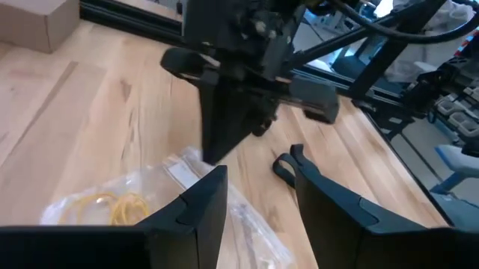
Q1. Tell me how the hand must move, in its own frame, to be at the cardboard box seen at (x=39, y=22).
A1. 24.8 centimeters to the left, 8.6 centimeters up, 21.3 centimeters forward

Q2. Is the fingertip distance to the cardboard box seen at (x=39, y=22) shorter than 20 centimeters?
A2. no

